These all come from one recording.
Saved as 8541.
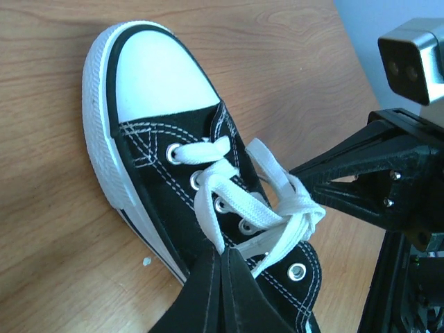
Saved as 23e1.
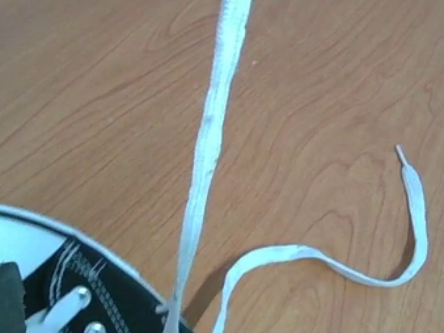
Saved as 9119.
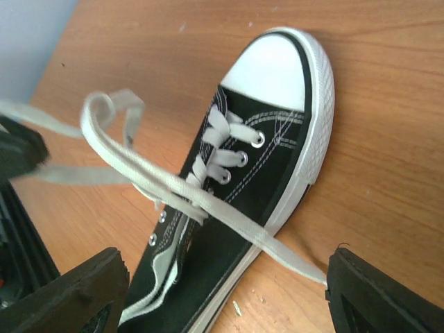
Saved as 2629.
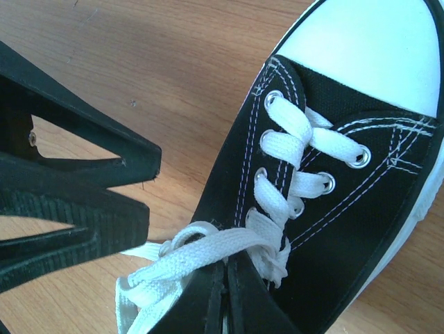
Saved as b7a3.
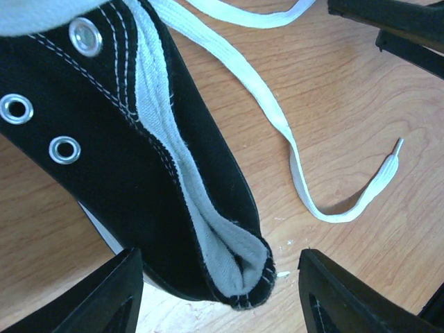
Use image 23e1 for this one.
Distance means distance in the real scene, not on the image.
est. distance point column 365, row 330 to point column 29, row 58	271 millimetres
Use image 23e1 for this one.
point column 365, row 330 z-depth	294 millimetres
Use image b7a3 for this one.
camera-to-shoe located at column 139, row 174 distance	97 millimetres
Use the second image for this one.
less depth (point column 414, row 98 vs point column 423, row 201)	Point column 423, row 201
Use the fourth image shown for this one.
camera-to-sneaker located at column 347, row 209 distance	108 millimetres
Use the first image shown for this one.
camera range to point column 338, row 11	564 millimetres
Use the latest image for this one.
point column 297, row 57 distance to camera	175 millimetres
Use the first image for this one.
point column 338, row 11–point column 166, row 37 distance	572 millimetres
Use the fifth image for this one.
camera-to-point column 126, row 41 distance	80 millimetres
